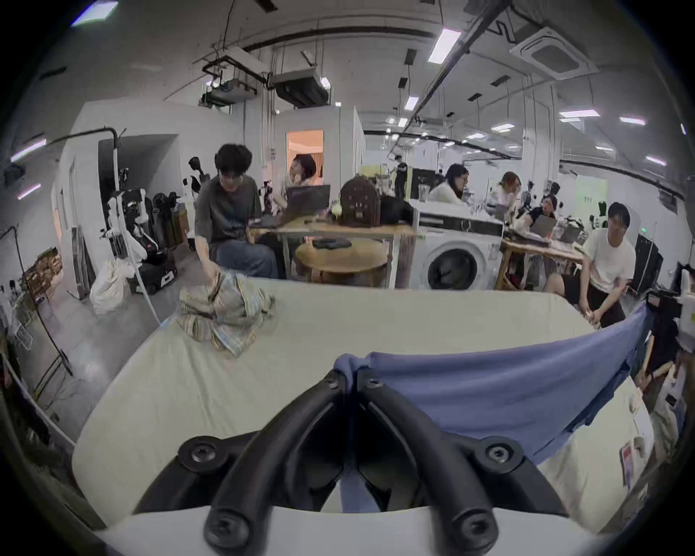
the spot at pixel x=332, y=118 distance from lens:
4.59 m
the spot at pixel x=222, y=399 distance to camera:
0.38 m
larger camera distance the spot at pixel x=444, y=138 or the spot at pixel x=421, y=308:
the spot at pixel x=444, y=138
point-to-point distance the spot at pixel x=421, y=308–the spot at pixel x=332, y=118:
5.99 m
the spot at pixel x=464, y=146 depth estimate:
5.63 m
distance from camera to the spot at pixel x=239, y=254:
1.20 m
